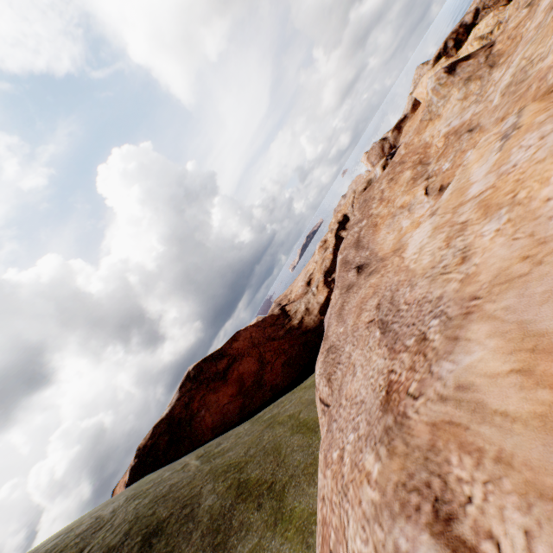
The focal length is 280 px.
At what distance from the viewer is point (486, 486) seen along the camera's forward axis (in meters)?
3.48

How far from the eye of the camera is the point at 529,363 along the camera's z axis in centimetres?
419

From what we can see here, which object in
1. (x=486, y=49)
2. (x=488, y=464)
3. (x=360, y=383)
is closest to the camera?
(x=488, y=464)

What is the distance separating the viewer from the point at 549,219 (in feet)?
18.6

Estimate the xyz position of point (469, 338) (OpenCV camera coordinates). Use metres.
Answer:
(3.80, 1.21, 5.44)

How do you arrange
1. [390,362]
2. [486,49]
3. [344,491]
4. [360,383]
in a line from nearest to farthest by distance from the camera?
[344,491]
[390,362]
[360,383]
[486,49]

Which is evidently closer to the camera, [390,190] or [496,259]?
[496,259]

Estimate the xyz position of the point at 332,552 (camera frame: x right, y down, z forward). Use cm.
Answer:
(114, 566, 566)

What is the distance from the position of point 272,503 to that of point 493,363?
28.8ft

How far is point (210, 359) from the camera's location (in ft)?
88.6

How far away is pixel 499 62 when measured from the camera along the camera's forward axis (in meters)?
18.4

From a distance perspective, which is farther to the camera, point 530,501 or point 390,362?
point 390,362

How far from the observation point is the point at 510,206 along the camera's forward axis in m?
7.04

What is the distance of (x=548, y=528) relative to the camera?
277cm

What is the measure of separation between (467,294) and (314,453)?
7.91 metres

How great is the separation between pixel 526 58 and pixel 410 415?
58.5ft

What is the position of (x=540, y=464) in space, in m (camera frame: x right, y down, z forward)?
(3.10, 2.21, 3.25)

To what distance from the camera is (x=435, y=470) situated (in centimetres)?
409

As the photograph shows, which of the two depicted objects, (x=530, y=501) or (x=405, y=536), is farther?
(x=405, y=536)

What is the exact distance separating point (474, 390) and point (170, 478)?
16630 millimetres

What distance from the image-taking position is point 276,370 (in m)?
26.4

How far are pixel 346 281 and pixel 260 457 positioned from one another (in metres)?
11.2

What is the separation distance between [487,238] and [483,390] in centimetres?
441
